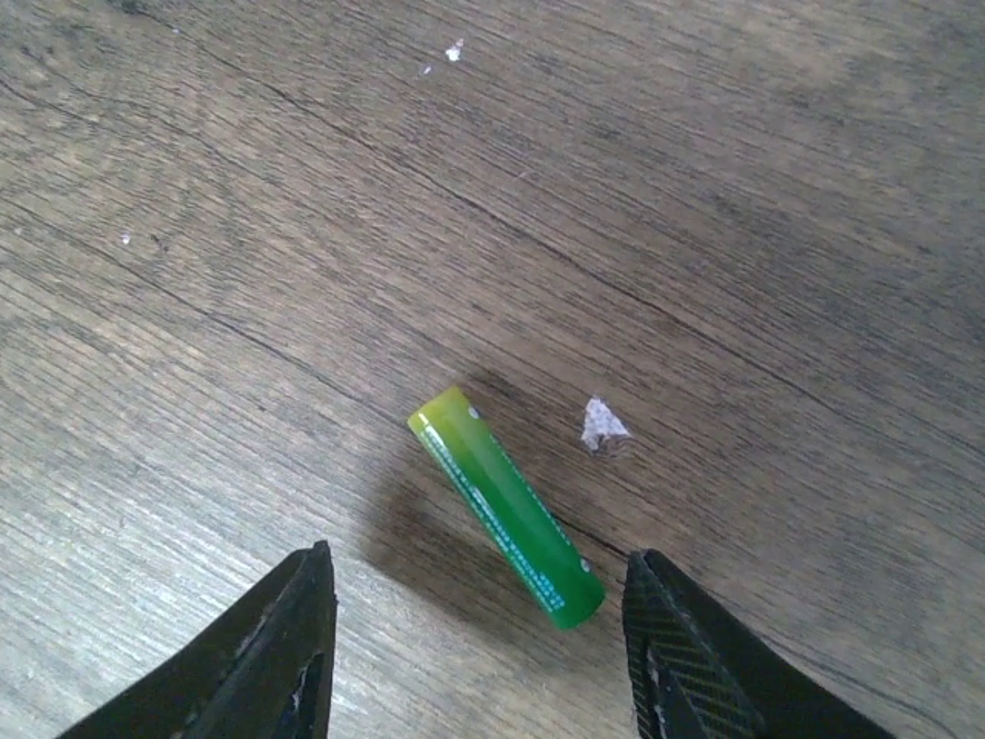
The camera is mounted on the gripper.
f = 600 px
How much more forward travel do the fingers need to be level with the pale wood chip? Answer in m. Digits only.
0.017

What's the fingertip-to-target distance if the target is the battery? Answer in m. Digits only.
0.012

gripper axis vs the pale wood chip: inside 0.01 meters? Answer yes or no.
No.

